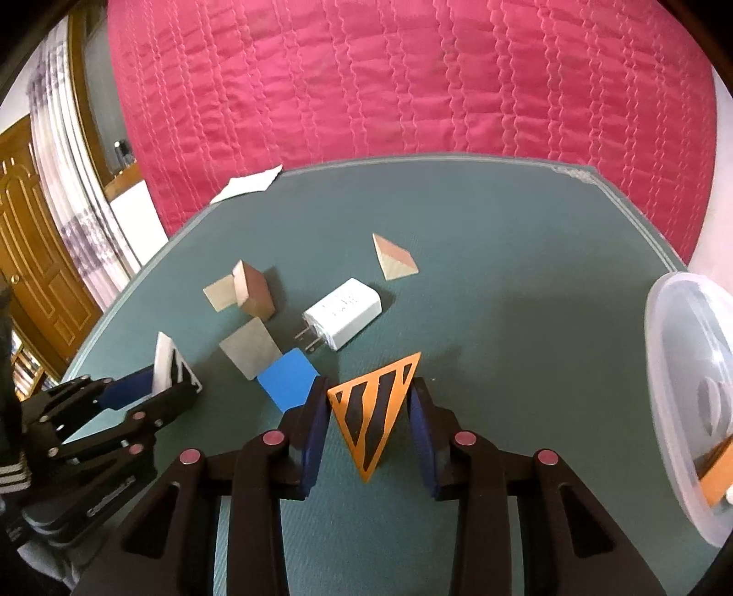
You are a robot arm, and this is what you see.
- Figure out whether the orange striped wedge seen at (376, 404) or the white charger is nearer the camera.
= orange striped wedge
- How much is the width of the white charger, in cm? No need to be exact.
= 3
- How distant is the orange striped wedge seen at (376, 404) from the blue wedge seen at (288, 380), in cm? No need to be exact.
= 6
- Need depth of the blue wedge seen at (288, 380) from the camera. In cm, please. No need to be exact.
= 15
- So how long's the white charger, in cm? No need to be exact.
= 6
